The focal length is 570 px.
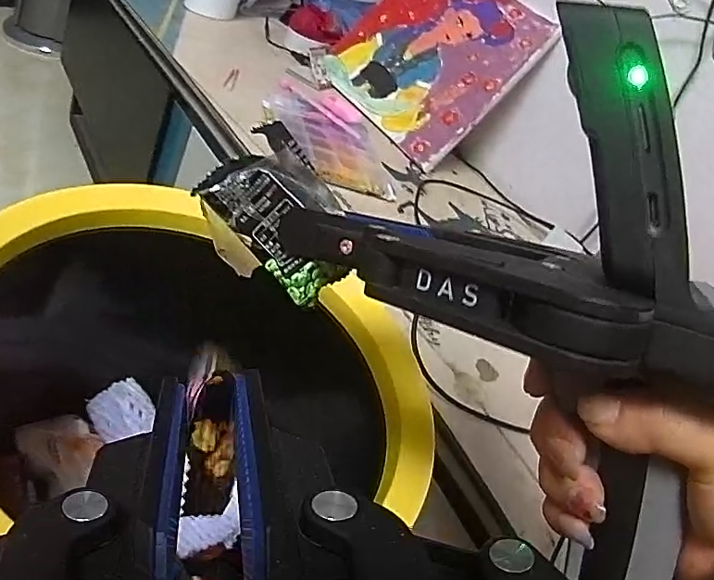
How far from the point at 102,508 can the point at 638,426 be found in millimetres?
151

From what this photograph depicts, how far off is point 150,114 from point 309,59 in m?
0.264

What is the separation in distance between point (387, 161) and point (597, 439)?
2.018ft

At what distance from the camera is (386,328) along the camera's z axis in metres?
0.349

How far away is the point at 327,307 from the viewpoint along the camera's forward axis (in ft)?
1.207

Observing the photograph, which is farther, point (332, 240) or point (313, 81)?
point (313, 81)

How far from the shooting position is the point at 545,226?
807 millimetres

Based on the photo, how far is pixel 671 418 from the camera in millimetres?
150

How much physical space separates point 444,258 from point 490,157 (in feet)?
2.445

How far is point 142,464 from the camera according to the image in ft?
0.287

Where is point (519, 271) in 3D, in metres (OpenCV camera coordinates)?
(0.045, -0.005, 0.154)

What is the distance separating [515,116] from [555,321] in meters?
0.743

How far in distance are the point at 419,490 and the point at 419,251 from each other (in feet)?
0.496

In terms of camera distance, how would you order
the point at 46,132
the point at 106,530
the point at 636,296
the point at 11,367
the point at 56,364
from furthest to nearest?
the point at 46,132
the point at 56,364
the point at 11,367
the point at 636,296
the point at 106,530

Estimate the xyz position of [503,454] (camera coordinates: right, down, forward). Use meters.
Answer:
(0.124, 0.132, 0.444)

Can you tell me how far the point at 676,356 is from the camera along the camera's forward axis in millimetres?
140

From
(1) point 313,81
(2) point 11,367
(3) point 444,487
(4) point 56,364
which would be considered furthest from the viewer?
(1) point 313,81

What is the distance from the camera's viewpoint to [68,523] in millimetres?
68

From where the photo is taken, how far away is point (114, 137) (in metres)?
0.931

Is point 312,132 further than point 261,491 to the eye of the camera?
Yes

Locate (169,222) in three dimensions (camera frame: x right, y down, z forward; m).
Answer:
(-0.119, -0.043, 0.350)

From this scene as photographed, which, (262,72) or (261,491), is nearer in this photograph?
(261,491)

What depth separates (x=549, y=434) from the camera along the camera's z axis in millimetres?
189
